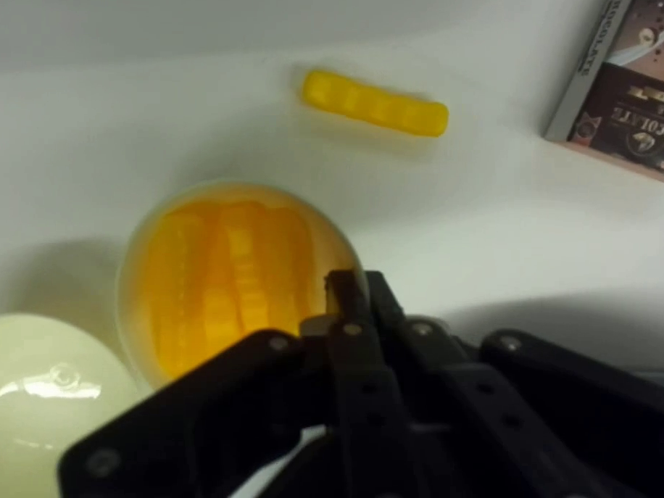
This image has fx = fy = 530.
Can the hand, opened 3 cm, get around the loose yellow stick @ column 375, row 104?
Yes.
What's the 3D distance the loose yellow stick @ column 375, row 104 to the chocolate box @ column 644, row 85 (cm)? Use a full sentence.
The distance from the loose yellow stick @ column 375, row 104 to the chocolate box @ column 644, row 85 is 8.6 cm.
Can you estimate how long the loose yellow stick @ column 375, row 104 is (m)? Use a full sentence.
The actual length of the loose yellow stick @ column 375, row 104 is close to 0.053 m.
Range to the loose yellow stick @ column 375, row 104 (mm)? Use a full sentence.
The z-distance from the camera to the loose yellow stick @ column 375, row 104 is 185 mm.
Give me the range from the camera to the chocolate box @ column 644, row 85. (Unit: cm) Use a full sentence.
The chocolate box @ column 644, row 85 is at a depth of 17.4 cm.
